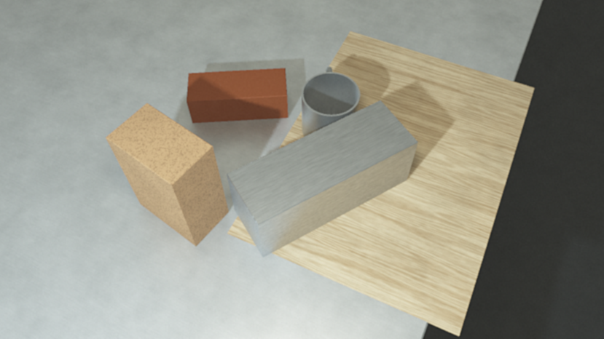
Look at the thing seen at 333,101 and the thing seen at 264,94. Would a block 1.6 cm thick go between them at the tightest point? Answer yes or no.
Yes.
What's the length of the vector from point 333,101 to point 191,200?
29.7 cm.
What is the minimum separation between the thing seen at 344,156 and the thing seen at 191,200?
0.8 cm.
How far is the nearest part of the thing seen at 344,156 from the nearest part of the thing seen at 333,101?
1.4 cm.
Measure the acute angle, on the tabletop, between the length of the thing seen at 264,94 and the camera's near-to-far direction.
86 deg.
